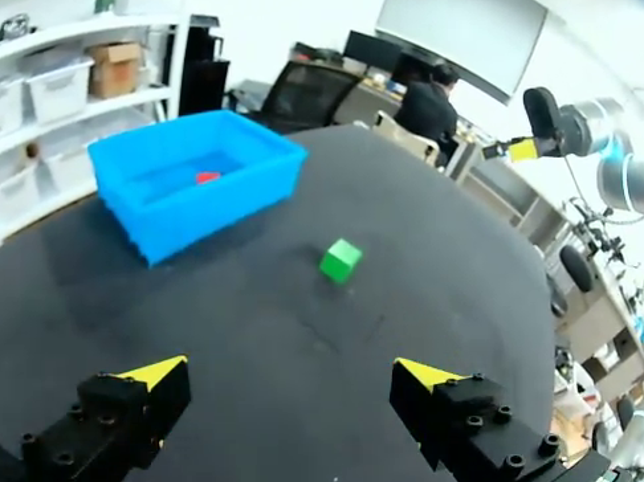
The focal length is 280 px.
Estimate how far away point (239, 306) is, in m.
0.246
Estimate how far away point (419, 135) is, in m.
1.599
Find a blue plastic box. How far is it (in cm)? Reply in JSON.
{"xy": [147, 167], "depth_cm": 33.4}
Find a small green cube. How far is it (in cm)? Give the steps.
Pixel: (341, 258)
Endpoints: (330, 277), (350, 244)
Apparent size = sqrt((350 - 330)**2 + (277 - 244)**2) = 39 px
Physical size ~ 4.1 cm
Depth = focal length * physical size / apparent size = 280 * 4.1 / 39 = 29.4 cm
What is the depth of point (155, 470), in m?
0.132
